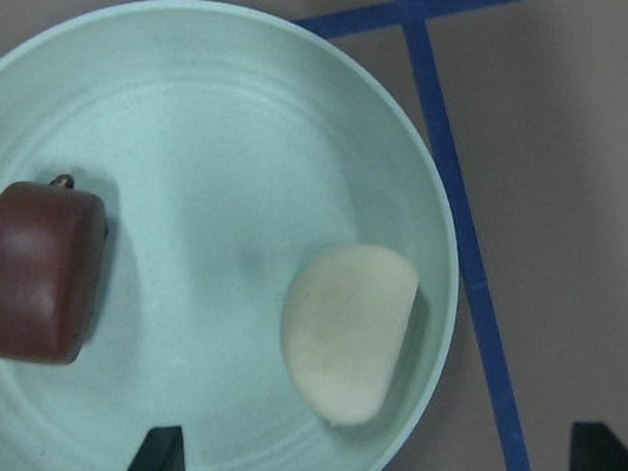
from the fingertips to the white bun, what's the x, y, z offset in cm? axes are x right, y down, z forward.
[-0.3, -1.6, 5.7]
